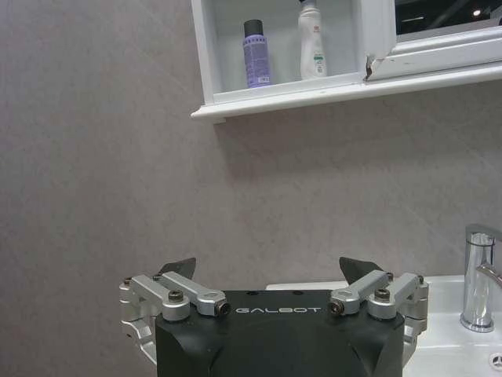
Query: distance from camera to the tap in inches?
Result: 20.4 inches
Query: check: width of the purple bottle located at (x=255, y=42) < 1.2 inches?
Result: no
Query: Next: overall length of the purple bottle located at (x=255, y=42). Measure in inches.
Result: 4.8 inches
